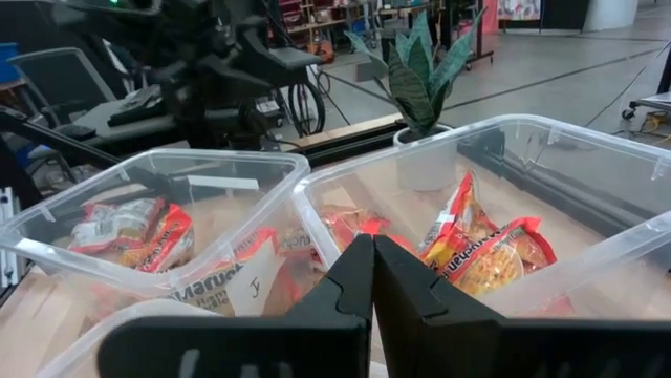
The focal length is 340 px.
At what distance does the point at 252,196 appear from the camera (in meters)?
0.398

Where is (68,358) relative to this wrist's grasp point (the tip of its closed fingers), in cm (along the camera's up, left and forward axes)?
(-7.2, 15.7, 7.3)

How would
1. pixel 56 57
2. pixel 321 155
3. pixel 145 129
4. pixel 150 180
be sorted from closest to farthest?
1. pixel 150 180
2. pixel 321 155
3. pixel 145 129
4. pixel 56 57

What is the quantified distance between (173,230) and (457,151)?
0.324 m

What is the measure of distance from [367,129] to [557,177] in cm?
46.3

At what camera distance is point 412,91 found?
1.556ft

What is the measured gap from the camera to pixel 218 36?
1.269 ft

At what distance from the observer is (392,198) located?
36.0 cm

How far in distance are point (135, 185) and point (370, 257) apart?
17.77 inches

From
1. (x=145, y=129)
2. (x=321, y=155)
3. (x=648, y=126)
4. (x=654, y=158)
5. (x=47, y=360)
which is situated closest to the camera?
(x=654, y=158)

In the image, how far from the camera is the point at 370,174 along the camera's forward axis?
0.327 meters

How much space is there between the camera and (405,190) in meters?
0.361

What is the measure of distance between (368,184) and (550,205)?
0.238m

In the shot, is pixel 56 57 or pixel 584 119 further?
pixel 584 119

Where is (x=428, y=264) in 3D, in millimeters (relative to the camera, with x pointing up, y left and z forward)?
(-62, -78, 293)

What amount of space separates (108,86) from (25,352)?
2146 mm

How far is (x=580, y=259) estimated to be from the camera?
175mm

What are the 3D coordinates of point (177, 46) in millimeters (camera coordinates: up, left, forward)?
(157, 174, 367)

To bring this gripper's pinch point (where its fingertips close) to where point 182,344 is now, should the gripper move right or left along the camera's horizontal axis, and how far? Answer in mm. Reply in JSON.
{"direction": "left", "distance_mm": 26}

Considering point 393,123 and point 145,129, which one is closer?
point 393,123

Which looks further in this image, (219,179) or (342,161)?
(342,161)

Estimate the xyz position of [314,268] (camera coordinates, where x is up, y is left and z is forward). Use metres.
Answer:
(-0.088, 0.028, 0.391)

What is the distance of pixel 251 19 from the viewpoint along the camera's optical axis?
42.6cm

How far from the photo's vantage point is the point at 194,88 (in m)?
0.379

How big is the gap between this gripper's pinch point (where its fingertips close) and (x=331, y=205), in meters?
0.215

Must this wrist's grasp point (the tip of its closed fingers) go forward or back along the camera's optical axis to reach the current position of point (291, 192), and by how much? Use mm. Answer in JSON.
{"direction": "forward", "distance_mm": 182}

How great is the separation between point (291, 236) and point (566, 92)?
416.9cm
